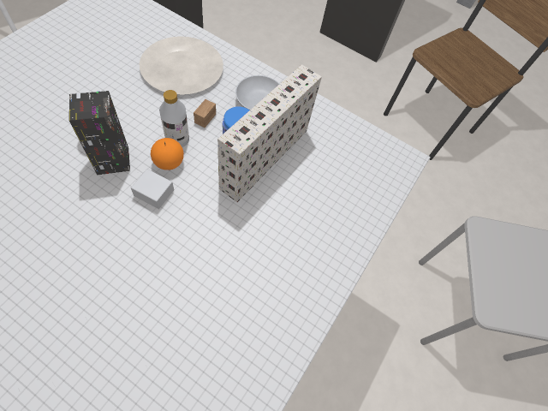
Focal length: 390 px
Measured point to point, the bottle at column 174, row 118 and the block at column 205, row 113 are 126 millimeters apart.
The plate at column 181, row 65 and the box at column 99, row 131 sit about 422 millimeters from each other.
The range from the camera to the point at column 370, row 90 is 2480 millimeters.
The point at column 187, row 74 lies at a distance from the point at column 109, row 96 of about 361 millimeters.
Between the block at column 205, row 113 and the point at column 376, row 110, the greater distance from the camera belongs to the point at column 376, row 110.
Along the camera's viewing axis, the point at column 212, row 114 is 1052 millimeters out.
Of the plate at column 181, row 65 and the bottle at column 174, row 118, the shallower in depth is the bottle.
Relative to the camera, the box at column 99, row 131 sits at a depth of 817 millimeters.
